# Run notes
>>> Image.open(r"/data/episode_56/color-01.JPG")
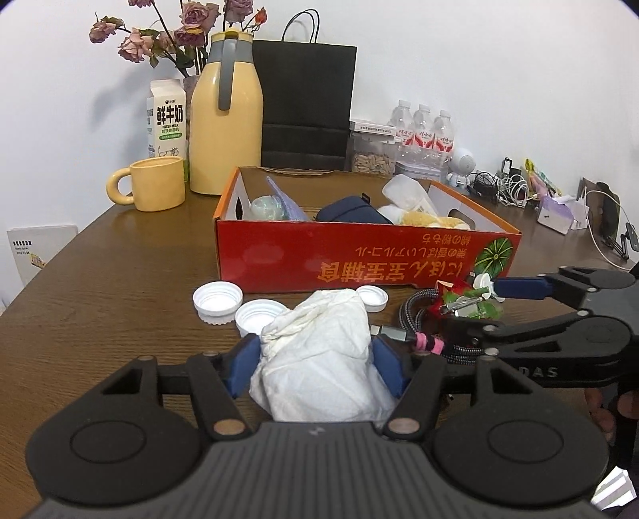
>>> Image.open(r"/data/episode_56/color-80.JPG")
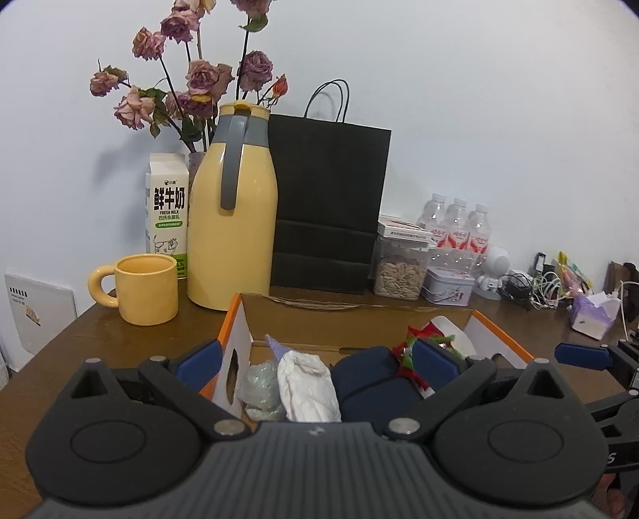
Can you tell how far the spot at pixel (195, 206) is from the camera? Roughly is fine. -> 41 cm
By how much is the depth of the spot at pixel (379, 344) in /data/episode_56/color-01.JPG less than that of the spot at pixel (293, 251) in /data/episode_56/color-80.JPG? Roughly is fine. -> 44 cm
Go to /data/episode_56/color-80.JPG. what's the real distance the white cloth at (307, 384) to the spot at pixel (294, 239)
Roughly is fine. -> 37 cm
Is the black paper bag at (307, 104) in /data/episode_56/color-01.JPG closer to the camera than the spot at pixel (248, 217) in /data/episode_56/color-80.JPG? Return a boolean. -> false
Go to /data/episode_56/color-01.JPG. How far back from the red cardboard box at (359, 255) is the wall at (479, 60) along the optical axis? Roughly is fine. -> 38 cm
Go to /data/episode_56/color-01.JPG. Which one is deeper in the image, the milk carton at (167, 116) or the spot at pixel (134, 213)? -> the milk carton at (167, 116)
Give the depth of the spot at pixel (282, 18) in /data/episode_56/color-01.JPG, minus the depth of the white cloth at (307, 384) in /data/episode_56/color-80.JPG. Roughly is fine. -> 33 cm
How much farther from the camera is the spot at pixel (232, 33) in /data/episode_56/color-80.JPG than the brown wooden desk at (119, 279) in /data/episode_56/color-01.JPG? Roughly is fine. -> 26 cm
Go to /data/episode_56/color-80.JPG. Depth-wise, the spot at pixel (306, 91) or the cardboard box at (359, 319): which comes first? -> the cardboard box at (359, 319)
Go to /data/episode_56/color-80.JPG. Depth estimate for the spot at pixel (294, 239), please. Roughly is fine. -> 57 cm
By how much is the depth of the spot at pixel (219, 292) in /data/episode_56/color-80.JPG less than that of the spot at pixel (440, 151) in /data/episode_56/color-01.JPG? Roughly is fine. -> 30 cm
